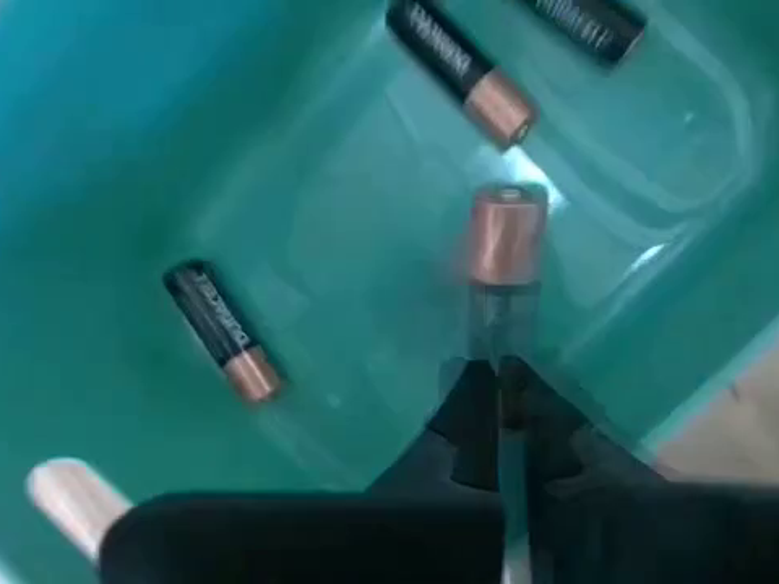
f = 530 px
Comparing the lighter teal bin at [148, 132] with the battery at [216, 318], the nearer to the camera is the lighter teal bin.
